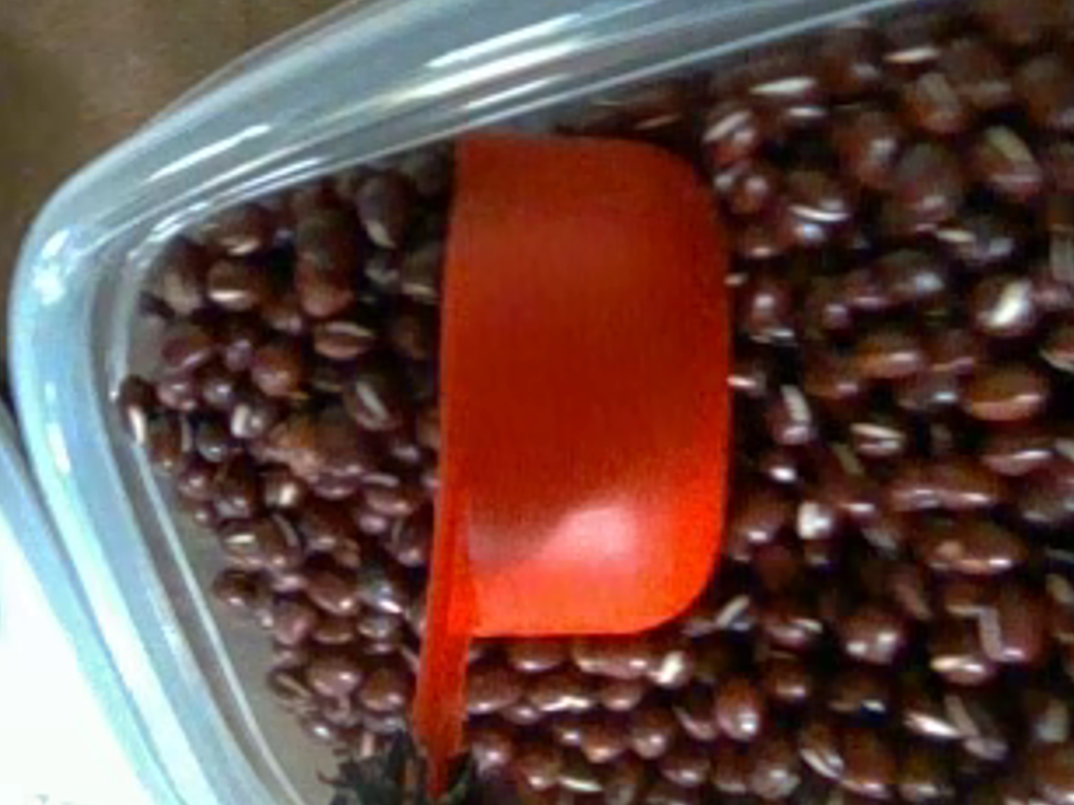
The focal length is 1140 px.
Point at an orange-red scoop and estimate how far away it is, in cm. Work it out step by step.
Pixel: (582, 348)
Edge pixels: (443, 454), (722, 472)
Size in the image = sqrt((722 - 443)^2 + (472 - 454)^2) = 280 px
True size: about 2.6 cm
Depth = focal length * true size / size in the image = 1140 * 2.6 / 280 = 10.6 cm
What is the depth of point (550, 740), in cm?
14.4
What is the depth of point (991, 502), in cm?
10.0
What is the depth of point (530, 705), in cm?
14.2
